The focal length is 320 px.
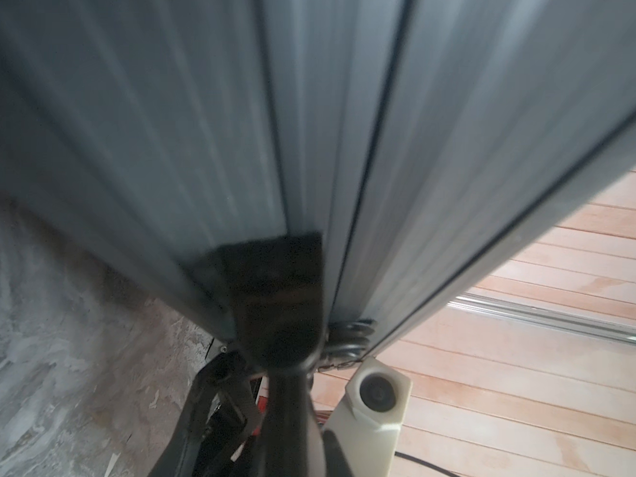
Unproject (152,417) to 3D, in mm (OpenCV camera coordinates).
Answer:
(-124, 126, 225)

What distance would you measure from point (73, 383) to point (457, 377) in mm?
878

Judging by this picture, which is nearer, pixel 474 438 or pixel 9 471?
pixel 9 471

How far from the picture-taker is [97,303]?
0.501ft

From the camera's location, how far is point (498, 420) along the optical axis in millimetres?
793

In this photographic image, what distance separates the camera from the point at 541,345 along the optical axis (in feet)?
2.99

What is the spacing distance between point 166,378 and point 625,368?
3.804ft

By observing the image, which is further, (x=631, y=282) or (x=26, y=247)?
(x=631, y=282)

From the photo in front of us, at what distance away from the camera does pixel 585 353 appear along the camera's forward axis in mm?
913

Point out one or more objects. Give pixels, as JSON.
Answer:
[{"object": "black handle", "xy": [276, 317]}]

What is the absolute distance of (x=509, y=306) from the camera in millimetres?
923

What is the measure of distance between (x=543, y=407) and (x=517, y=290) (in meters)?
0.27

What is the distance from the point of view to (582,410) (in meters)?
0.83

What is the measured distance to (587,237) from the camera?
29.35 inches

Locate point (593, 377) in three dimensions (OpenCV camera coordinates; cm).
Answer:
(71.0, 34.0, 88.1)

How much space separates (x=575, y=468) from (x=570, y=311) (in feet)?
1.17

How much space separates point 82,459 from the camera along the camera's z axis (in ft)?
0.51

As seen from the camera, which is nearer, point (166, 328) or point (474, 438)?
point (166, 328)
